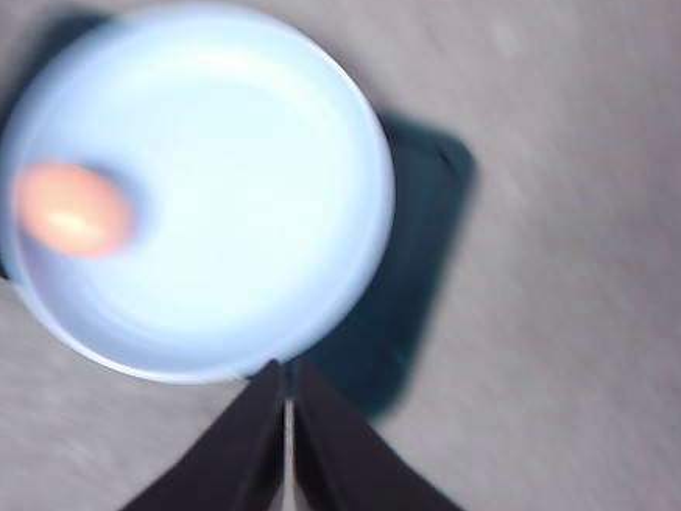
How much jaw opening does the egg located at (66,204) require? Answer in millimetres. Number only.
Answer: 58
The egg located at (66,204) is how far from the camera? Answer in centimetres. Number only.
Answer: 34.3
